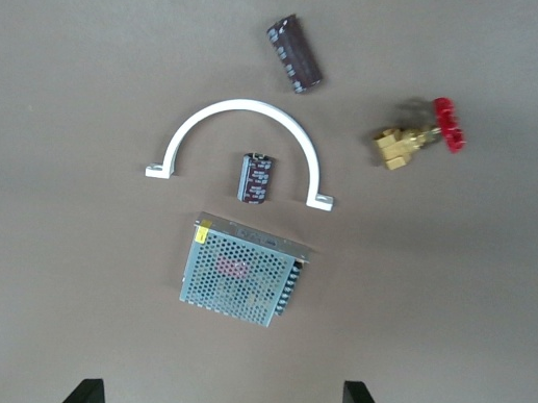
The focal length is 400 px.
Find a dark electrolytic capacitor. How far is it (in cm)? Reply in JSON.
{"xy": [293, 54], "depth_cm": 35.7}
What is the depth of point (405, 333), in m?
0.501
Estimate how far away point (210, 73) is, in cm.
39.4
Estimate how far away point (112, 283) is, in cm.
51.3
